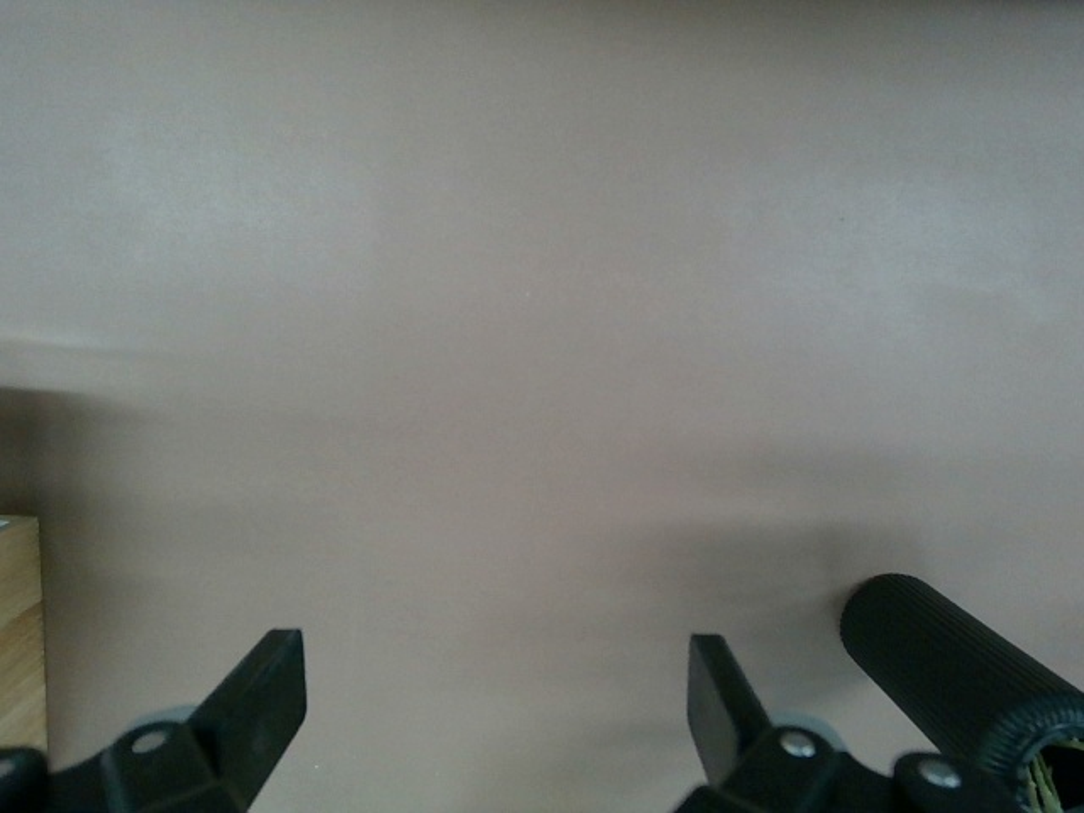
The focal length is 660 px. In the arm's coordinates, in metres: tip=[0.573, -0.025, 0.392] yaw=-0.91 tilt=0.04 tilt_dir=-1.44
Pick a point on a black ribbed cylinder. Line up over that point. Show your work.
Black ribbed cylinder: at (949, 663)
Where the gripper would land: (512, 417)
Gap right in the picture: about 0.305 m
Gap up in the picture: about -0.163 m
Picture right, in the arm's axes = (cos(yaw), sin(yaw)) = (cos(-0.91), sin(-0.91)) = (0.614, -0.790)
Picture up, in the arm's axes = (-sin(yaw), cos(yaw)) = (0.790, 0.614)
Move = gap right * picture right + gap up * picture up = 0.305 * (0.614, -0.790) + (-0.163) * (0.790, 0.614) = (0.058, -0.341) m
Target = tip + move = (0.573, -0.025) + (0.058, -0.341) = (0.631, -0.366) m
Length of the move = sqrt(0.058^2 + (-0.341)^2) = 0.346 m
Lined up already (within 0.02 m)? 0.346 >= 0.02, so no
